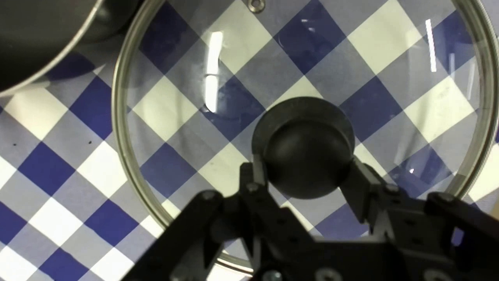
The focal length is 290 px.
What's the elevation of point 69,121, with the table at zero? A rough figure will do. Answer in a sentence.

Its height is 0 centimeters.

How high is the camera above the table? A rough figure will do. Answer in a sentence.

It's 25 centimeters up.

